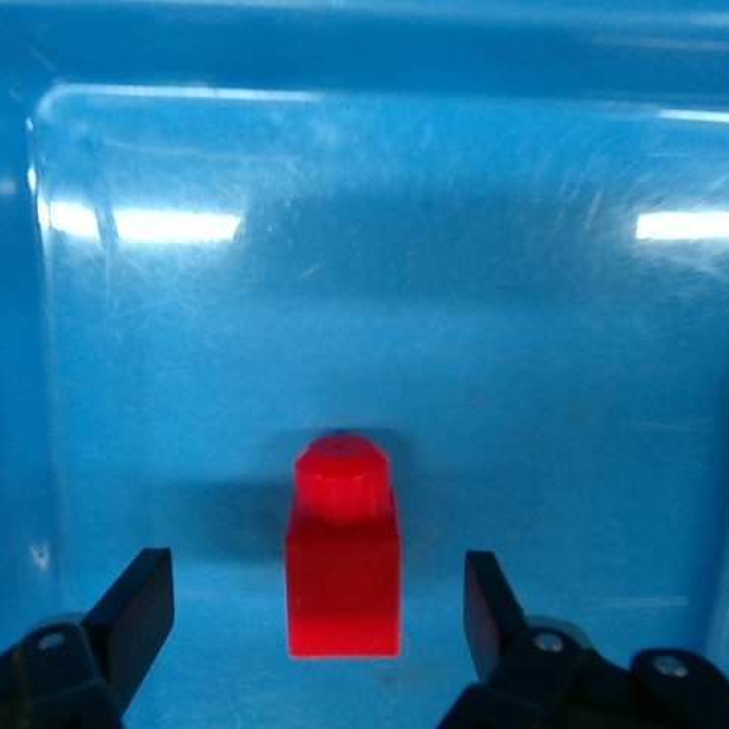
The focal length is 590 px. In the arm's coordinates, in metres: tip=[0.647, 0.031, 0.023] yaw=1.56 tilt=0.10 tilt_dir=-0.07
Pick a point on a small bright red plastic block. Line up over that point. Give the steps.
Small bright red plastic block: pixel (343, 558)
Where the gripper would land: (317, 593)
Offset right in the image ≈ 0.008 m
Offset up in the image ≈ 0.016 m
Image right, in the arm's axes = (cos(yaw), sin(yaw)) = (cos(1.56), sin(1.56)) = (0.011, 1.000)
Image up, in the arm's axes = (-sin(yaw), cos(yaw)) = (-1.000, 0.011)
Move = offset right × image right + offset up × image up = 0.008 × (0.011, 1.000) + 0.016 × (-1.000, 0.011) = (-0.016, 0.008) m
New position = tip + move = (0.647, 0.031) + (-0.016, 0.008) = (0.631, 0.039) m
Length of the move = √((-0.016)² + 0.008²) = 0.018 m
Already lined up (within 0.02 m)? 0.018 < 0.02, so yes
